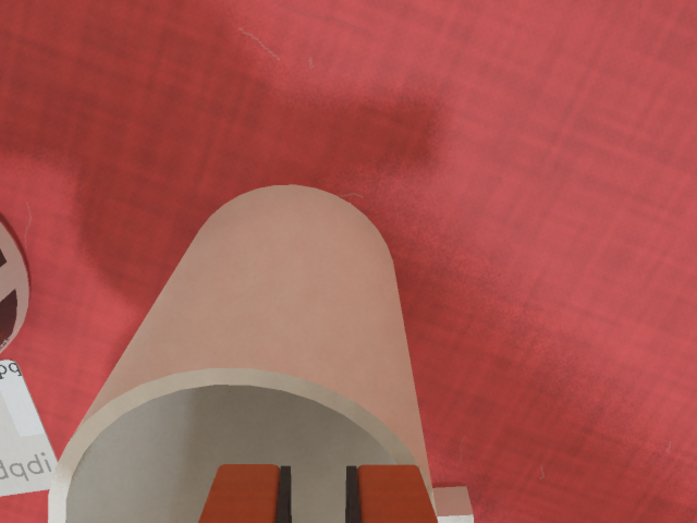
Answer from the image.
Out of the point at 301,23 and the mug seen at 257,323, the one further from the camera is the point at 301,23.
Measured from the camera, the farther of the point at 123,392 and the point at 259,68 is the point at 259,68.
From the camera's viewpoint, the closer of the point at 667,402 and the point at 515,123 is the point at 515,123.
The distance from the point at 221,120 to the mug seen at 257,323 is 10 cm.
Seen from the camera, the point at 687,41 lies at a depth of 19 cm.
The estimated distance from the point at 667,402 to the point at 515,123 is 11 cm.
Along the camera's viewing axis, the point at 221,120 is 20 cm out.
